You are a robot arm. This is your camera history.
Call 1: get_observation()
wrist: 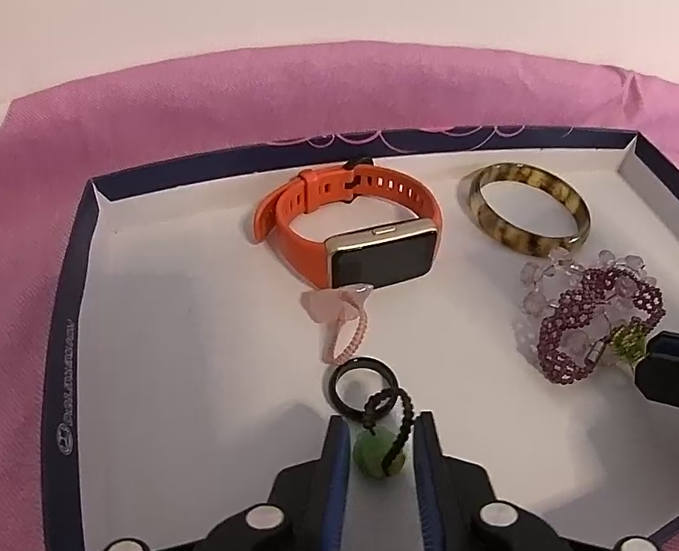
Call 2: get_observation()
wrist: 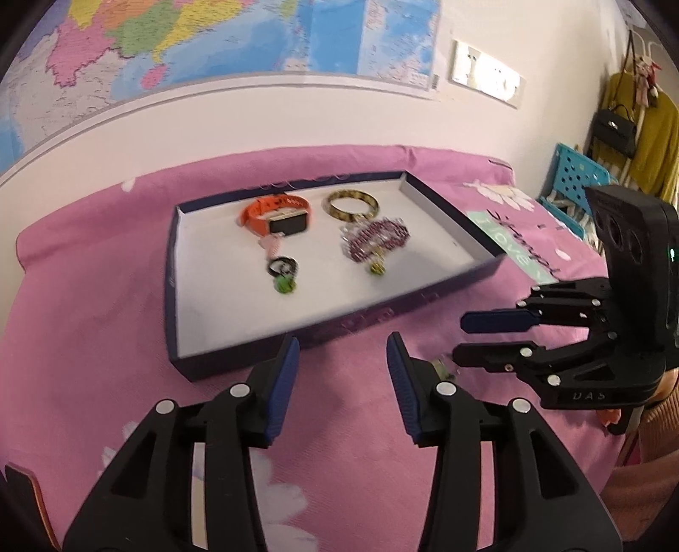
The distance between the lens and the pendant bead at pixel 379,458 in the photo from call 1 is 0.125 m.
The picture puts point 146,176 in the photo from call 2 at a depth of 0.260 m.
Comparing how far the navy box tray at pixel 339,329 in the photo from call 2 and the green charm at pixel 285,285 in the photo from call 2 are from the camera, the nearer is the navy box tray.
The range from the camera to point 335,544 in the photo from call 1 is 0.076 m.
